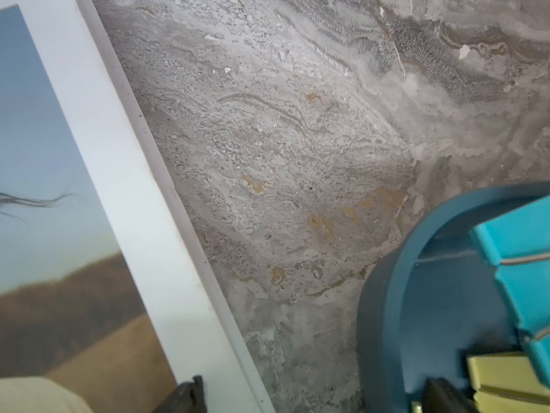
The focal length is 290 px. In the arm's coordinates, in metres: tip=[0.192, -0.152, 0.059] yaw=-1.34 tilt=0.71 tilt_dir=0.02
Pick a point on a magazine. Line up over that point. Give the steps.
Magazine: pixel (67, 312)
Spot straight below the gripper: (298, 352)
Gap right in the picture ≈ -0.079 m
Gap up in the picture ≈ 0.021 m
Picture right, in the arm's axes = (cos(yaw), sin(yaw)) = (cos(-1.34), sin(-1.34)) = (0.229, -0.973)
Picture up, in the arm's axes = (-sin(yaw), cos(yaw)) = (0.973, 0.229)
Move = gap right · picture right + gap up · picture up = -0.079 · (0.229, -0.973) + 0.021 · (0.973, 0.229) = (0.002, 0.082) m
Target = tip + move = (0.192, -0.152) + (0.002, 0.082) = (0.194, -0.070) m
Length of the move = √(0.002² + 0.082²) = 0.082 m
Lined up before the move (within 0.02 m)? 0.082 ≥ 0.02, so no
